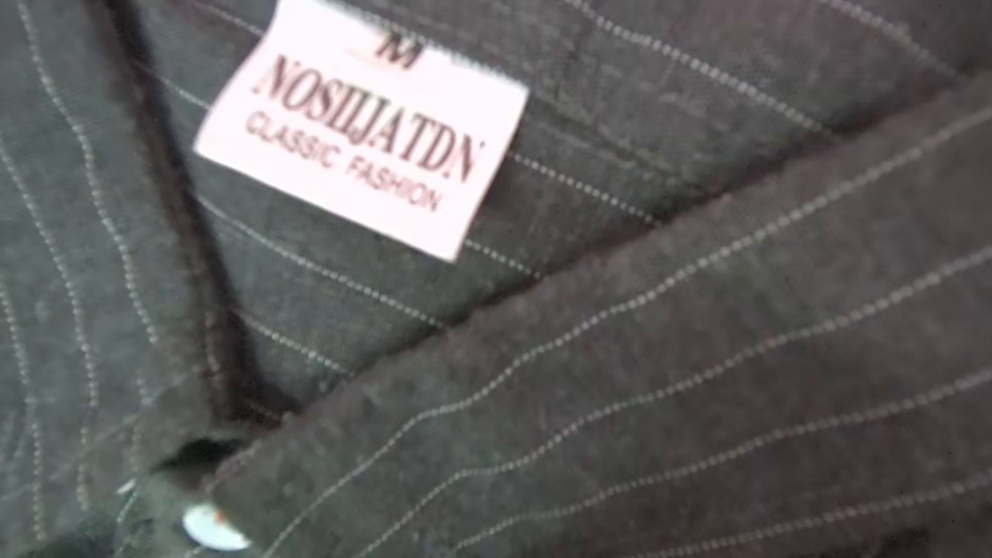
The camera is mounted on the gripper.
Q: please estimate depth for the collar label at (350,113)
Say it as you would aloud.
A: Eight centimetres.
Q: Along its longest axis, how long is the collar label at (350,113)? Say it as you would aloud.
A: Four centimetres.
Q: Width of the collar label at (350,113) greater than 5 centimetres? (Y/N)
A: N.
